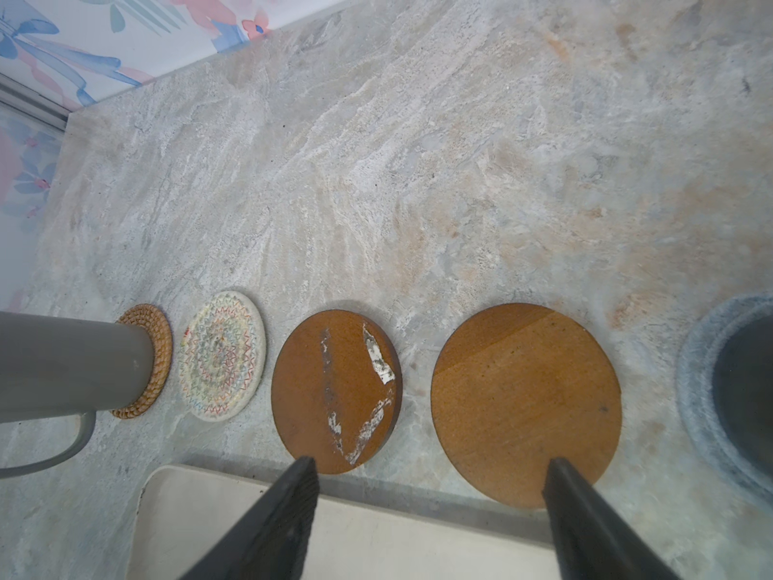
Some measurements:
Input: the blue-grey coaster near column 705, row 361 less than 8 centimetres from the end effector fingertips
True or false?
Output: False.
